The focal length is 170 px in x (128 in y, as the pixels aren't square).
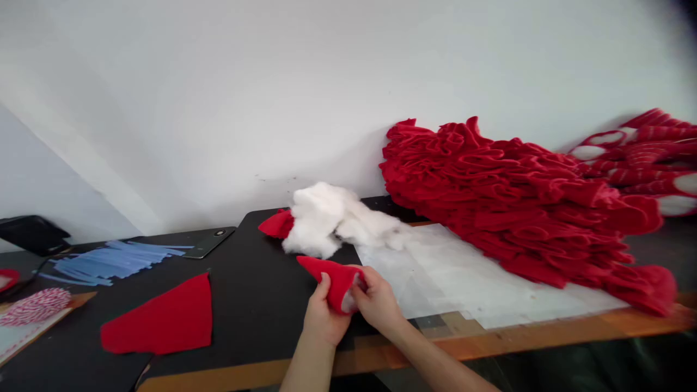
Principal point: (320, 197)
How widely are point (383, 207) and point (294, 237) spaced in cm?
39.4

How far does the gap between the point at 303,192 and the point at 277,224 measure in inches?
7.16

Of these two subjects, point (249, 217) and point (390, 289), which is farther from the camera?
point (249, 217)

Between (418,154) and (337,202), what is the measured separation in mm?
275

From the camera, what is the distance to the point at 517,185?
324 millimetres

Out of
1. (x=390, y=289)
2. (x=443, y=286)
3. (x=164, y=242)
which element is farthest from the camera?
(x=164, y=242)

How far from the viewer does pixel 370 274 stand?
28.7 cm

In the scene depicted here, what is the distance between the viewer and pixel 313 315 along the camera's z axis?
0.253 meters

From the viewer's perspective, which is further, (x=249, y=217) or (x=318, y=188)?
(x=249, y=217)

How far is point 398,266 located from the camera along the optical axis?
1.293 ft

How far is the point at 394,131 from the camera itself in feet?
1.866

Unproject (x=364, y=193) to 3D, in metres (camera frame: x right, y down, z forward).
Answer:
(0.186, -0.022, 0.729)

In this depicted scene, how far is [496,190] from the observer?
0.325 m

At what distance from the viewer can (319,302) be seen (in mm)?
259

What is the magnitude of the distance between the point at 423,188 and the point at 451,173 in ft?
0.319

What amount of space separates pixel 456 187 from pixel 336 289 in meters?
0.373

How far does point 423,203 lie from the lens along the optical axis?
515mm

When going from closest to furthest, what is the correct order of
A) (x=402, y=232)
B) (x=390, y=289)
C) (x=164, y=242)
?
(x=390, y=289) < (x=402, y=232) < (x=164, y=242)

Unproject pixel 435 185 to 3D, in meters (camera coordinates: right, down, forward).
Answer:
(0.279, -0.039, 0.419)

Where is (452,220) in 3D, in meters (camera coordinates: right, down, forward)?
(0.342, 0.080, 0.446)

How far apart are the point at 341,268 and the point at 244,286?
0.390 meters

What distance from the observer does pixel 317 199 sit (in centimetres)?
42.7
